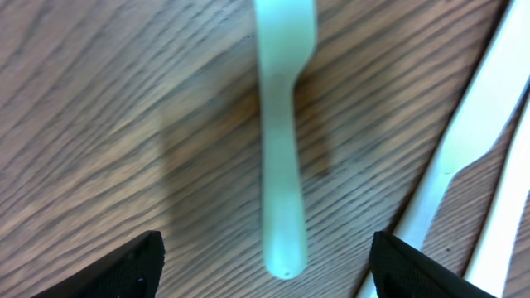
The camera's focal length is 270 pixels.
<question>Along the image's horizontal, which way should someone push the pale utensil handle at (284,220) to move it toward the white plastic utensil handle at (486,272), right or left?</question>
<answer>right</answer>
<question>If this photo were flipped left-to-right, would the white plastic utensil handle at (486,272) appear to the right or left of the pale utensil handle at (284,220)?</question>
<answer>left</answer>
